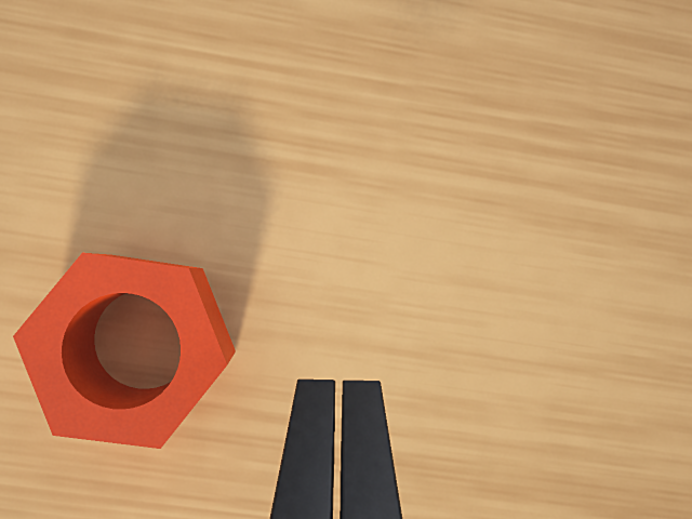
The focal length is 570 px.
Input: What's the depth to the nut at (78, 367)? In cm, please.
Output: 12.5cm
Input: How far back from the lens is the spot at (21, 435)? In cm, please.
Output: 13.6cm
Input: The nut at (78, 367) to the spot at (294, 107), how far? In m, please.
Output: 0.080m
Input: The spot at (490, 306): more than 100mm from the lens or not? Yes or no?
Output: yes
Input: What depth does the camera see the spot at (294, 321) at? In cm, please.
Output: 14.3cm
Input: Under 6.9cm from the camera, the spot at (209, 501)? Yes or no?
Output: no
